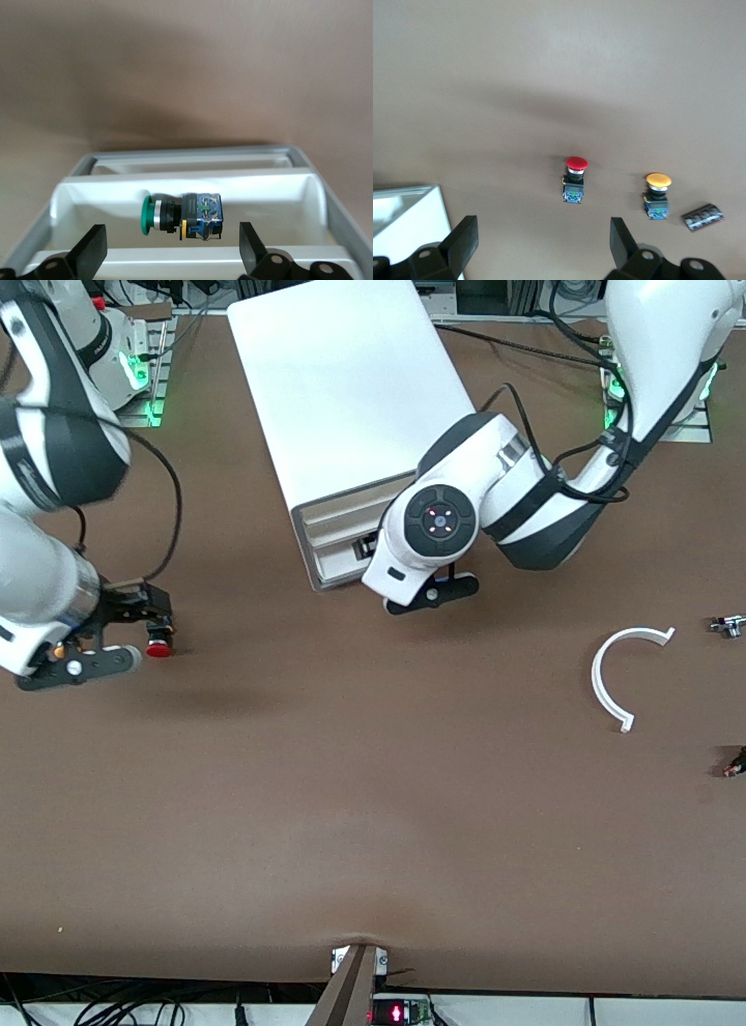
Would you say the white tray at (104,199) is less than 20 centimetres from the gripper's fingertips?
yes
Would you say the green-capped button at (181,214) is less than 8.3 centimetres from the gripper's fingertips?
yes
